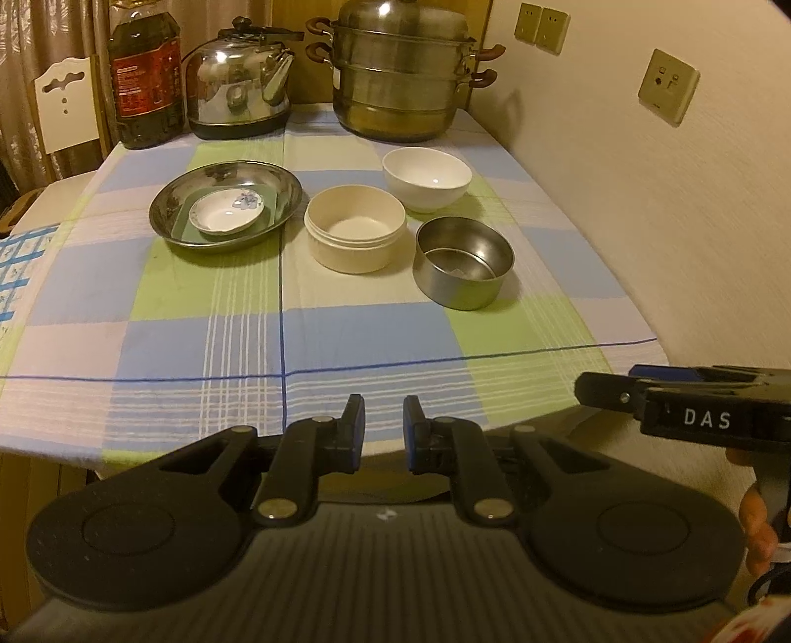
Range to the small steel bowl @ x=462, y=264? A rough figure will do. about 45cm
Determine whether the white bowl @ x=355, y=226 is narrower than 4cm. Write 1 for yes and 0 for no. 0
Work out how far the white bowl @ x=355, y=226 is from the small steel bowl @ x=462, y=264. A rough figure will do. about 15cm
